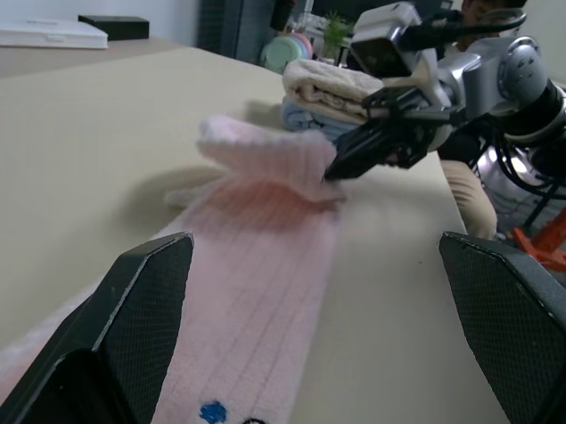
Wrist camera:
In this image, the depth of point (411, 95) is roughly 26.3 centimetres.
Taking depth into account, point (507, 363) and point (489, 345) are 0.6 centimetres apart.
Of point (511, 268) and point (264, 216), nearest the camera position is point (511, 268).
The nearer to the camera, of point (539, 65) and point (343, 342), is point (343, 342).
